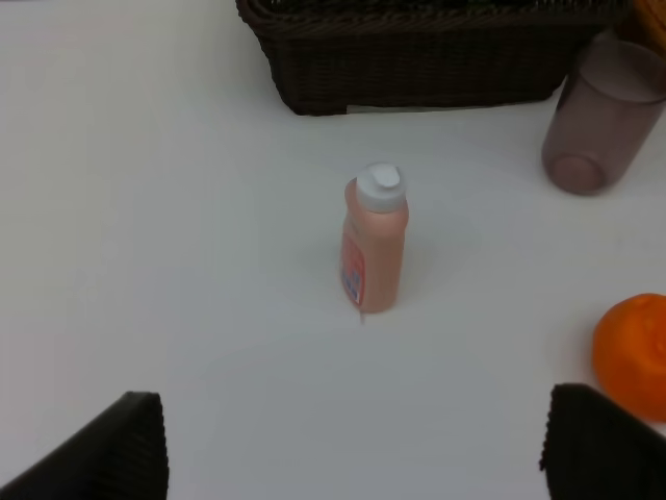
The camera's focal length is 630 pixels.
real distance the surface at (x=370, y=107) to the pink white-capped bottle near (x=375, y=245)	21 cm
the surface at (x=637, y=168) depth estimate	50 cm
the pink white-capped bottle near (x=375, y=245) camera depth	36 cm
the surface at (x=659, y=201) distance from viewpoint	48 cm
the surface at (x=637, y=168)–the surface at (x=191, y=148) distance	35 cm
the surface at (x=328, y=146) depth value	51 cm
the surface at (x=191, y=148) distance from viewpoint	51 cm
